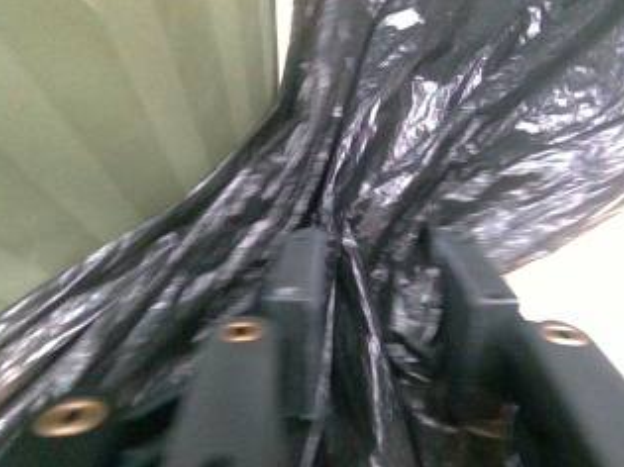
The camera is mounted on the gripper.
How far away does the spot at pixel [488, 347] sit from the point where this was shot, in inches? 3 inches
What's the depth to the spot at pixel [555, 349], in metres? 0.06 metres
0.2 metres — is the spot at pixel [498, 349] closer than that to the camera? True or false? True
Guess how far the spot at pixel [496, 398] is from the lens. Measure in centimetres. 7 centimetres
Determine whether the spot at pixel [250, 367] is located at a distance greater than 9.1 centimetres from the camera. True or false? False
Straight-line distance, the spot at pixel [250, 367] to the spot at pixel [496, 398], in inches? 2 inches
